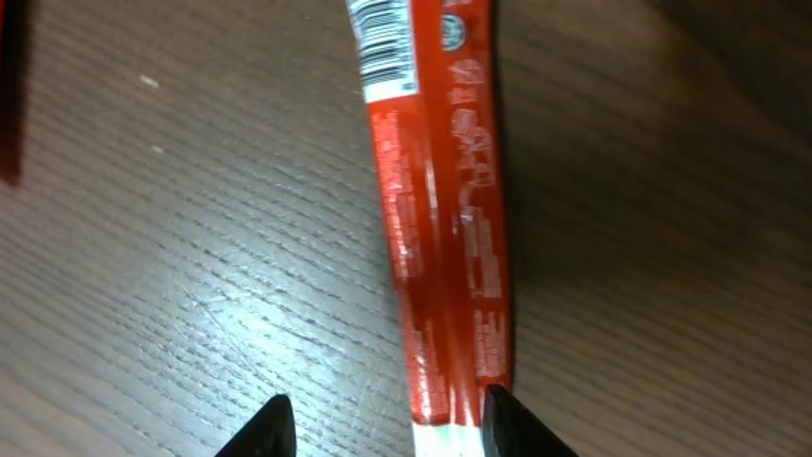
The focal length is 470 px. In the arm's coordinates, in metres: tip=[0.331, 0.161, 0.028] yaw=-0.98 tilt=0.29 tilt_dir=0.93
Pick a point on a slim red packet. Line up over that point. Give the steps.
Slim red packet: at (425, 38)
Spot straight below the gripper: (390, 360)
Error right in the picture ≈ 0.008 m
Error up in the picture ≈ 0.082 m
Picture right, in the arm's axes = (cos(yaw), sin(yaw)) = (cos(-0.98), sin(-0.98)) = (0.557, -0.830)
Picture up, in the arm's axes = (-sin(yaw), cos(yaw)) = (0.830, 0.557)
Move = error right × picture right + error up × picture up = 0.008 × (0.557, -0.830) + 0.082 × (0.830, 0.557) = (0.073, 0.039) m
New position = tip + move = (0.331, 0.161) + (0.073, 0.039) = (0.404, 0.200) m
Length of the move = √(0.073² + 0.039²) = 0.083 m
Lined up already (within 0.02 m)? 0.083 ≥ 0.02, so no
